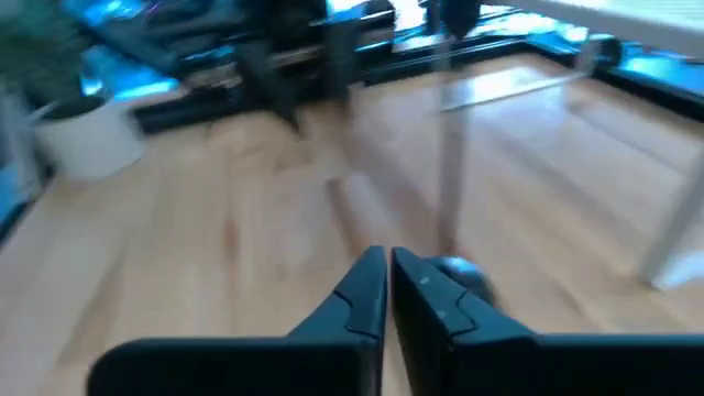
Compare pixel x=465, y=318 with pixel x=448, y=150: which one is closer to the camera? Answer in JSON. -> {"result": "pixel x=465, y=318"}
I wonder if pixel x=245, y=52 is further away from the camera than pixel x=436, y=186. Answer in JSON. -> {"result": false}
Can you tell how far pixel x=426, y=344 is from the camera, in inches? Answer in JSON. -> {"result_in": 2.8}
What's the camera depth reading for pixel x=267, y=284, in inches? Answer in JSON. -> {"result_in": 10.9}
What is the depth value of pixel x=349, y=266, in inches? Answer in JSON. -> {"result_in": 11.1}
